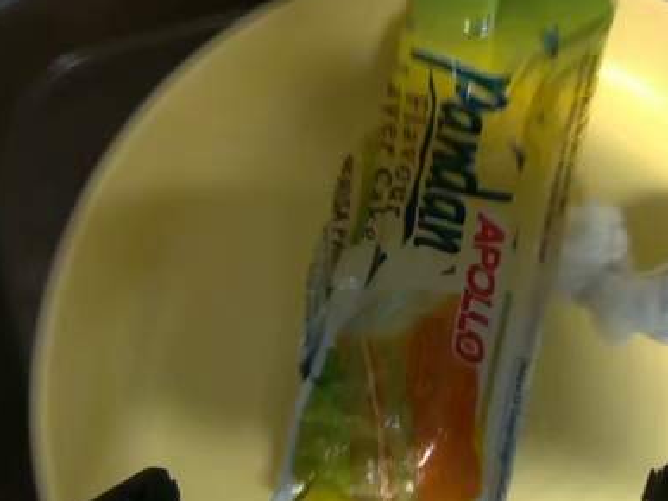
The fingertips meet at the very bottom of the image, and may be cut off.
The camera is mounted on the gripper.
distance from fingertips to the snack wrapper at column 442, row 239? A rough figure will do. The snack wrapper at column 442, row 239 is 2 in away.
